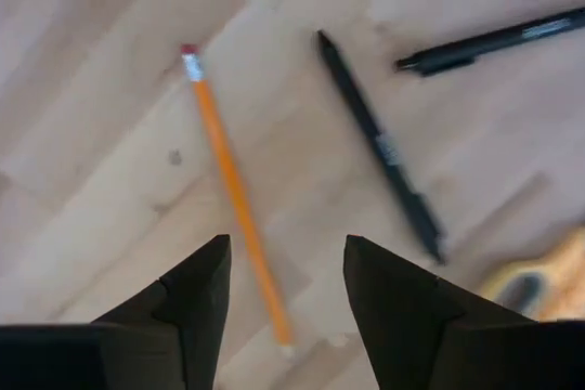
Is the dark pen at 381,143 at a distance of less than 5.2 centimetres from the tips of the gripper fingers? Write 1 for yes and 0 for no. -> 0
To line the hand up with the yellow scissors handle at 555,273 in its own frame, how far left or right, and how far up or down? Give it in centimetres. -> You'd move 15.5 centimetres to the right and 5.7 centimetres down.
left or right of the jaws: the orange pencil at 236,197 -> Left, as far as I can tell.
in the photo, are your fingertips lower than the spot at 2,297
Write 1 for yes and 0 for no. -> 0.
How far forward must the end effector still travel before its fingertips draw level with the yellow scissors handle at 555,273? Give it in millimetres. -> 72 millimetres from the fingertips.
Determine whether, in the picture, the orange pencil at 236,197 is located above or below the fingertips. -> In the picture, the orange pencil at 236,197 is above the fingertips.
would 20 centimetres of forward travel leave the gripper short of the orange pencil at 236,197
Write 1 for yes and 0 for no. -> 0
